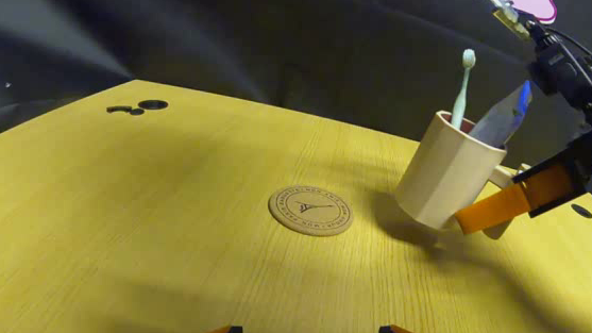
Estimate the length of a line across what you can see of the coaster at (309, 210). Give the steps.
Real size ≈ 9.0 cm
Opposite edges: (270, 211), (352, 211)
Size in the image = 352 − 270 = 82 px
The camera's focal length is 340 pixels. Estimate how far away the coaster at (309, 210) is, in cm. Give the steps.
Distance from the camera = focal length × real size ÷ size in the image = 340 × 9.0 ÷ 82 = 37.3 cm
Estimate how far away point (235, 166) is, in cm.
40.6
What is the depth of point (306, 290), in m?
0.253
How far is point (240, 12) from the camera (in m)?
0.517
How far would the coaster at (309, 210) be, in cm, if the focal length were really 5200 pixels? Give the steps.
Distance from the camera = focal length × real size ÷ size in the image = 5200 × 9.0 ÷ 82 = 570.7 cm
